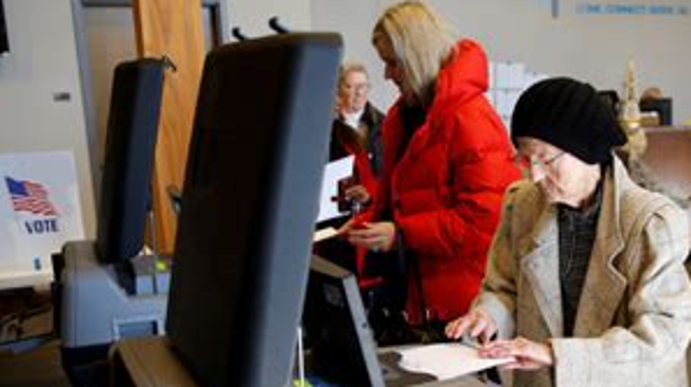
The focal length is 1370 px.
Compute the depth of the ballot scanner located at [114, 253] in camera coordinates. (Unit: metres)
2.98
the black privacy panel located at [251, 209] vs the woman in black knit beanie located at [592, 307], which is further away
woman in black knit beanie
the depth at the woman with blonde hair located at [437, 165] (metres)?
3.67
